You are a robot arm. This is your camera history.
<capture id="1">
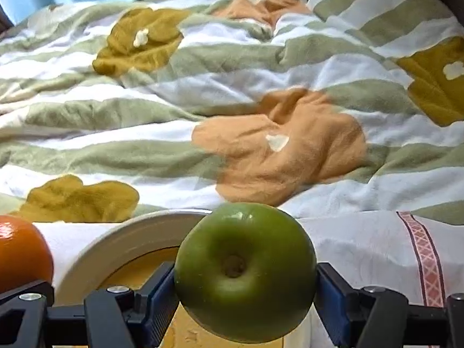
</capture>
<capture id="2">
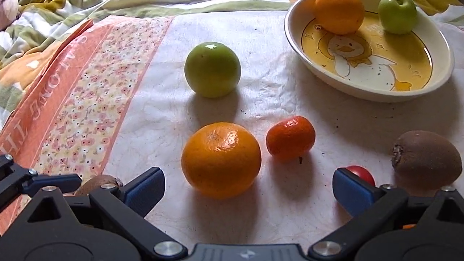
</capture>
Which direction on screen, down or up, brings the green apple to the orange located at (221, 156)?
Down.
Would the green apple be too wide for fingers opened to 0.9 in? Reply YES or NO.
YES.
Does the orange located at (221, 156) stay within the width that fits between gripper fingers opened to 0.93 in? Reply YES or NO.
NO.
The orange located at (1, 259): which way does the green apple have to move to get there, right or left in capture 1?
Left.
